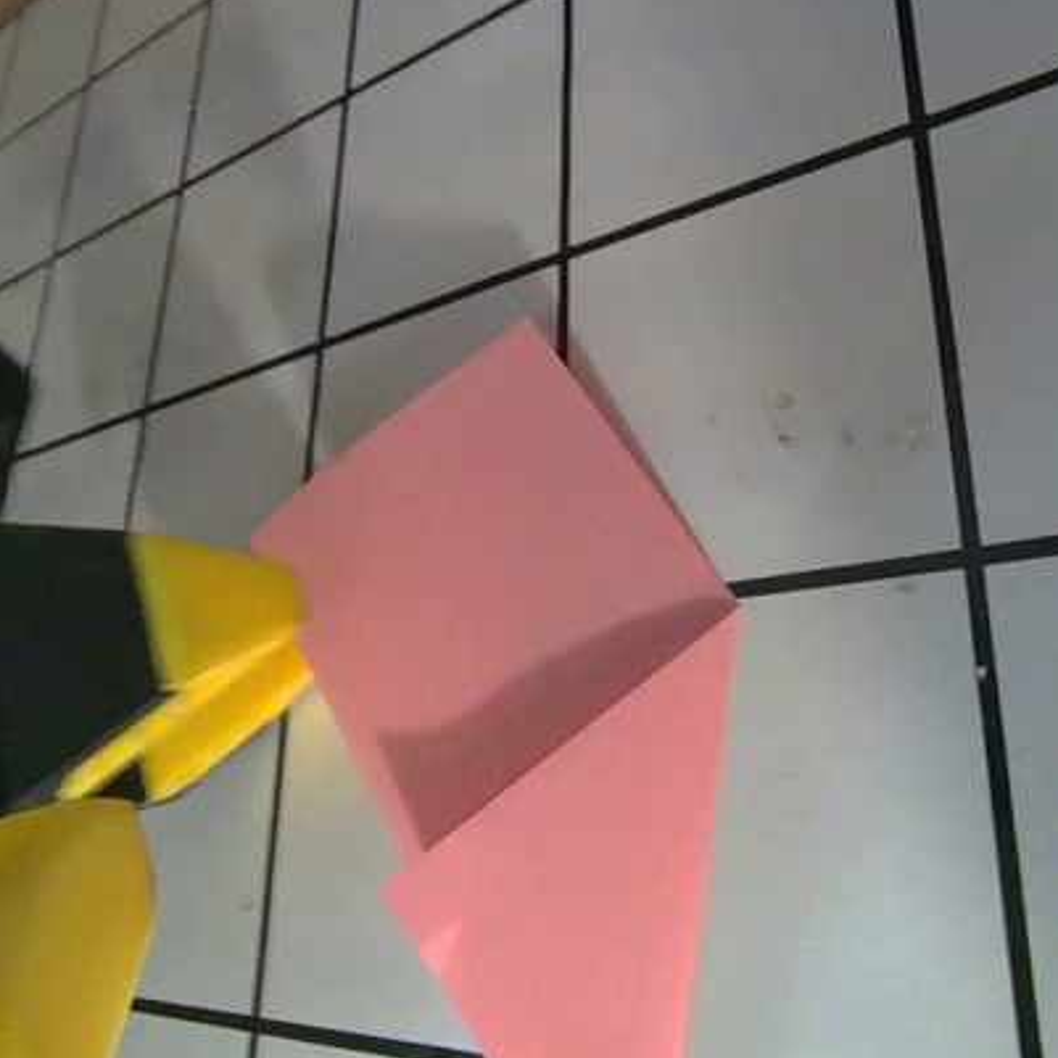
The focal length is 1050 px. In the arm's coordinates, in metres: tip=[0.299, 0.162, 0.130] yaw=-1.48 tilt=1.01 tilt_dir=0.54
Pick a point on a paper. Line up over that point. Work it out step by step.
Paper: at (602, 953)
Where the gripper would land: (1001, 871)
Gap right in the image ~ -0.085 m
Gap up in the image ~ -0.013 m
Image right, in the arm's axes = (cos(yaw), sin(yaw)) = (cos(-1.48), sin(-1.48)) = (0.091, -0.996)
Image up, in the arm's axes = (-sin(yaw), cos(yaw)) = (0.996, 0.091)
Move = gap right * image right + gap up * image up = -0.085 * (0.091, -0.996) + (-0.013) * (0.996, 0.091) = (-0.021, 0.083) m
Target = tip + move = (0.299, 0.162) + (-0.021, 0.083) = (0.278, 0.245) m
Distance to move = sqrt((-0.021)**2 + 0.083**2) = 0.086 m
Lined up to begin with (within 0.02 m)? 0.086 >= 0.02, so no
